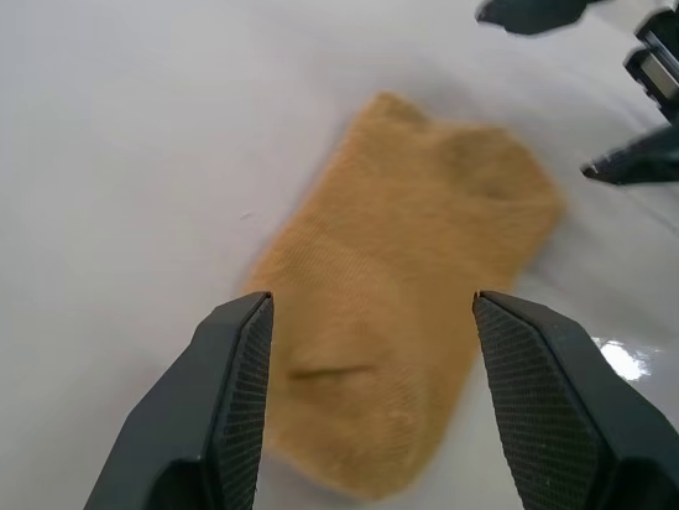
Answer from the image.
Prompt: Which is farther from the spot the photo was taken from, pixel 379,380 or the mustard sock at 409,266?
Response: The mustard sock at 409,266 sits farther back.

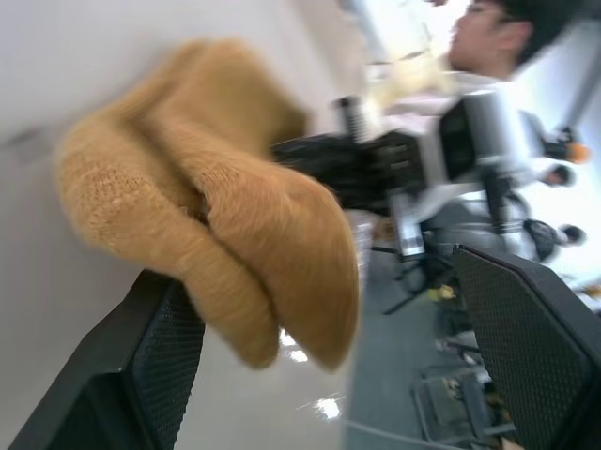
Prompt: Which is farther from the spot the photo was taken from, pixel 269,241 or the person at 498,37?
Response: The person at 498,37 sits farther back.

